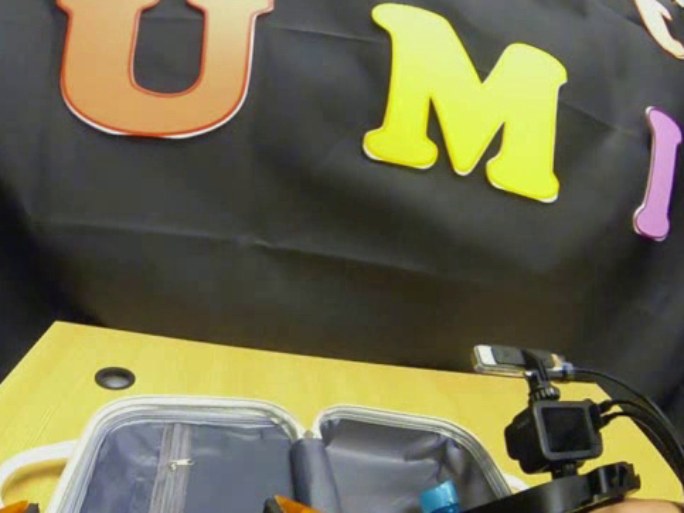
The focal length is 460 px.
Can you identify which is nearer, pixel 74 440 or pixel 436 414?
pixel 74 440

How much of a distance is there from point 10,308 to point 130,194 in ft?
0.937

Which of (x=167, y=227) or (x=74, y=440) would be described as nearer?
(x=74, y=440)

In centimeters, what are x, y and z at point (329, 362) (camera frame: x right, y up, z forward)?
(-1.5, -17.9, 66.9)

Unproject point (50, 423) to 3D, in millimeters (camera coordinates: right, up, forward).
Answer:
(-280, -189, 345)

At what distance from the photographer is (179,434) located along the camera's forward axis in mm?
342

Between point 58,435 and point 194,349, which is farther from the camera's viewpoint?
point 194,349

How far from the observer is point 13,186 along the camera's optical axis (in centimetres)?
48.9

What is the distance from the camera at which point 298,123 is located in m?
0.586

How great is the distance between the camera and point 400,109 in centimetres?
61.0

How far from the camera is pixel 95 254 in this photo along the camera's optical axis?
550mm

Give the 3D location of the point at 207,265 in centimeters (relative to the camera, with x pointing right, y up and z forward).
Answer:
(-18.4, -1.4, 59.5)

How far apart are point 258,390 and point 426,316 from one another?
0.301m

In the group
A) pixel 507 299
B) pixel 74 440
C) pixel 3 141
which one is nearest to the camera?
pixel 74 440

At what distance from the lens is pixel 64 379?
0.430 m

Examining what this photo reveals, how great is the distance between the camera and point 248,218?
0.596 metres

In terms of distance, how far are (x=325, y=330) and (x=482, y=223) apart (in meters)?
0.309

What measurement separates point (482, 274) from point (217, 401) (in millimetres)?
480

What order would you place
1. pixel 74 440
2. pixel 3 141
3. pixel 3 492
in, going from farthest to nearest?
pixel 3 141 → pixel 74 440 → pixel 3 492

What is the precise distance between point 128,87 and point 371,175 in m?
0.354

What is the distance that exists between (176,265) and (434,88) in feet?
1.566

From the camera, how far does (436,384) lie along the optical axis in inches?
27.14

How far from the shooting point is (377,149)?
2.019ft
